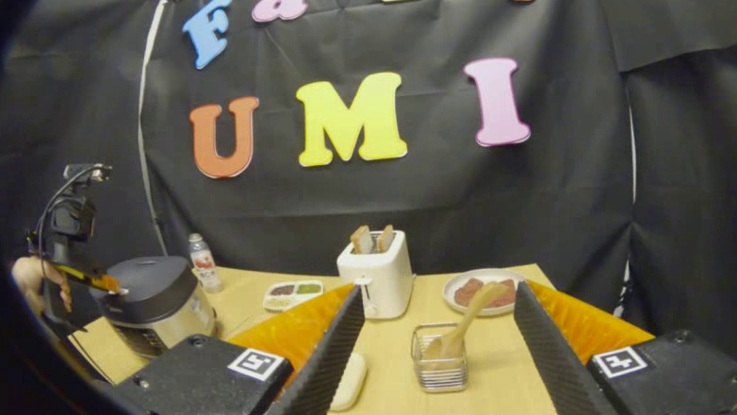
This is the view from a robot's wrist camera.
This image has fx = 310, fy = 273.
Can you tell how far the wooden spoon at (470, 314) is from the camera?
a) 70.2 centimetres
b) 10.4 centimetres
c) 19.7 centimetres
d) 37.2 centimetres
d)
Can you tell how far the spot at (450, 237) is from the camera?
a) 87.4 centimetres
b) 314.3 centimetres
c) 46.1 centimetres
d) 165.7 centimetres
a)
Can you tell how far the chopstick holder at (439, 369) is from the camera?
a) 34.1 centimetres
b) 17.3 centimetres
a)
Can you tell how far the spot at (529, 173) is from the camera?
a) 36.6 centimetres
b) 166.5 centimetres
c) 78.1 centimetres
c)
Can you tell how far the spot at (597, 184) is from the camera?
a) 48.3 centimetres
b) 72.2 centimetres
b)
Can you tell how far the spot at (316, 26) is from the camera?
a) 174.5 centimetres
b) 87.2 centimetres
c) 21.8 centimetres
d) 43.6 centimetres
b)
